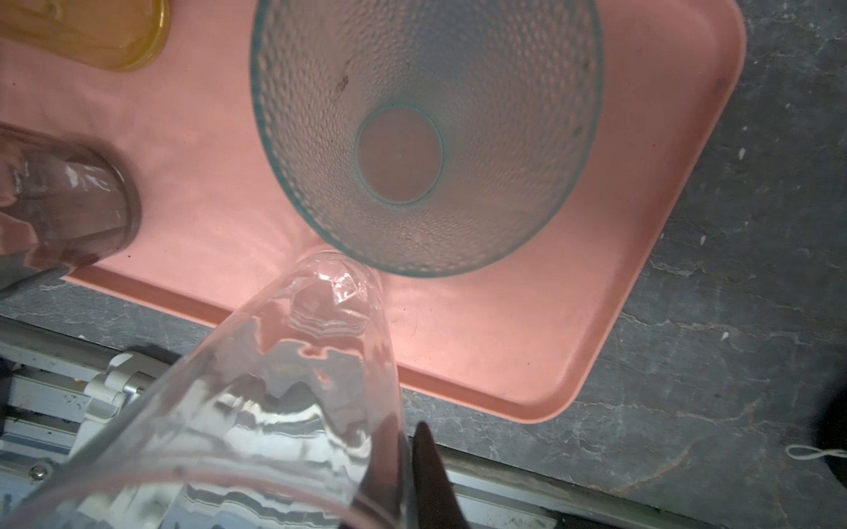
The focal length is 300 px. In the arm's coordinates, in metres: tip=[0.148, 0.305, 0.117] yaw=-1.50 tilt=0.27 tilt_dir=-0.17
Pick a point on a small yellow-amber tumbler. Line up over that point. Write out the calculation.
Small yellow-amber tumbler: at (107, 34)
Where the gripper would land: (391, 311)
Offset right in the picture: about -0.141 m
Offset up in the picture: about 0.145 m
Picture right, in the arm's axes = (cos(yaw), sin(yaw)) = (cos(-1.50), sin(-1.50)) = (0.071, -0.997)
Picture up, in the arm's axes = (-sin(yaw), cos(yaw)) = (0.997, 0.071)
Move = offset right * picture right + offset up * picture up = -0.141 * (0.071, -0.997) + 0.145 * (0.997, 0.071) = (0.135, 0.151) m
New position = tip + move = (0.148, 0.305) + (0.135, 0.151) = (0.283, 0.456) m
Length of the move = sqrt(0.135^2 + 0.151^2) = 0.203 m
Lined up already (within 0.02 m)? 0.203 >= 0.02, so no
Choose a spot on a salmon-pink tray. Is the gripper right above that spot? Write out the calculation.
Salmon-pink tray: at (498, 333)
Where the gripper would land: (391, 311)
Offset right in the picture: about 0.076 m
Offset up in the picture: about -0.018 m
Picture right, in the arm's axes = (cos(yaw), sin(yaw)) = (cos(-1.50), sin(-1.50)) = (0.071, -0.997)
Picture up, in the arm's axes = (-sin(yaw), cos(yaw)) = (0.997, 0.071)
Move = offset right * picture right + offset up * picture up = 0.076 * (0.071, -0.997) + (-0.018) * (0.997, 0.071) = (-0.013, -0.077) m
New position = tip + move = (0.148, 0.305) + (-0.013, -0.077) = (0.135, 0.228) m
Length of the move = sqrt((-0.013)^2 + (-0.077)^2) = 0.078 m
Lined up (within 0.02 m)? 0.078 >= 0.02, so no
